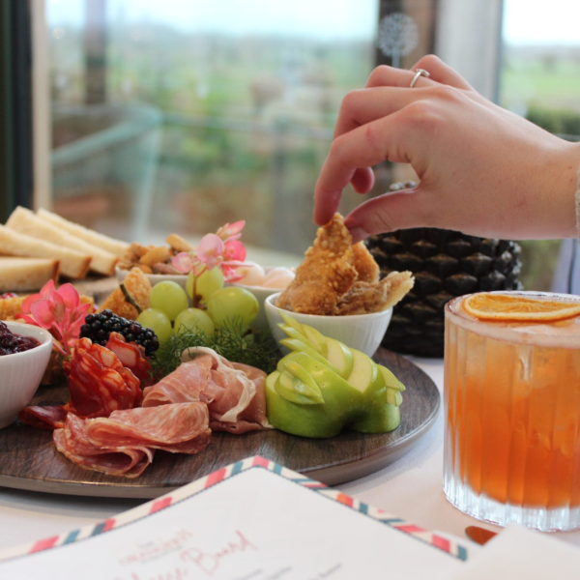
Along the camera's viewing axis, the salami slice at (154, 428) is 0.575m out.
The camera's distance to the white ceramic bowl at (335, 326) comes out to 0.696m.
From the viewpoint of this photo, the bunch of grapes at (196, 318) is 0.710m away.
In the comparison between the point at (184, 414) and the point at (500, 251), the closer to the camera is the point at (184, 414).
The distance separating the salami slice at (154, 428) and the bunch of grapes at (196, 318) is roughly 0.147m.
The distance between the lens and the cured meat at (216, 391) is 0.611m.
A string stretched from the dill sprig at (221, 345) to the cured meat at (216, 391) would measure 0.091m.
